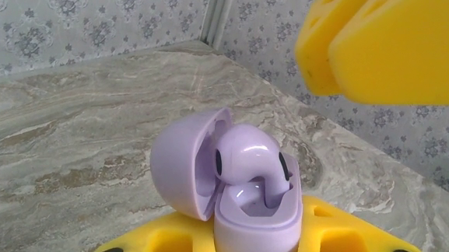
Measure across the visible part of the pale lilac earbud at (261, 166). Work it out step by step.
Physical size ≈ 2.1 cm
Edge pixels: (218, 142), (289, 182)
Size in pixels = √((289 - 218)² + (182 - 142)²) = 81 px
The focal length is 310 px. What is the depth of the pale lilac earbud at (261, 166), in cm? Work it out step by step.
Distance = focal length × physical size / size in pixels = 310 × 2.1 / 81 = 8.0 cm
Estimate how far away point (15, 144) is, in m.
0.346
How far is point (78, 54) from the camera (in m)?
0.541
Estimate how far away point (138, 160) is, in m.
0.385
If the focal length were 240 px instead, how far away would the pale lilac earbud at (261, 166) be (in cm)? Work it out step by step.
Distance = focal length × physical size / size in pixels = 240 × 2.1 / 81 = 6.2 cm
